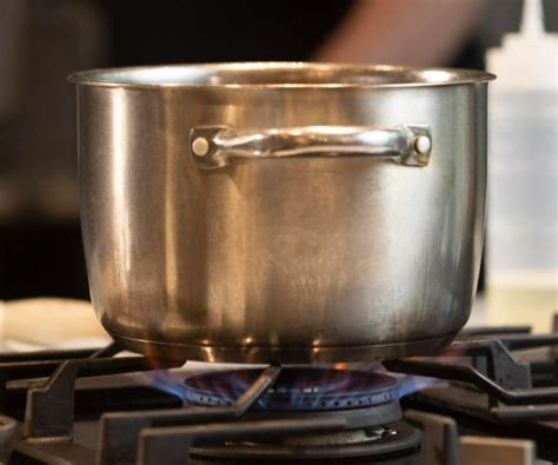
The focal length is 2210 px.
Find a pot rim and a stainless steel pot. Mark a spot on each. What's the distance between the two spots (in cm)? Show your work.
Pot rim: at (277, 75), depth: about 123.6 cm
Stainless steel pot: at (283, 208), depth: about 105.4 cm
Offset in the image plane: about 7.7 cm
Depth offset = 123.6 - 105.4 = 18.2 cm
Straight-line distance = sqrt(offset in the image plane^2 + depth offset^2) = sqrt(7.7^2 + 18.2^2) = 19.8 cm
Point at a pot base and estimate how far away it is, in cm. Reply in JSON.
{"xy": [283, 352], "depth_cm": 107.7}
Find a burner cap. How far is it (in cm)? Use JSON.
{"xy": [296, 389], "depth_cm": 112.3}
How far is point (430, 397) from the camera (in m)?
1.208
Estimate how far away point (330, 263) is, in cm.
106.2
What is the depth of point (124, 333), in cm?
111.4
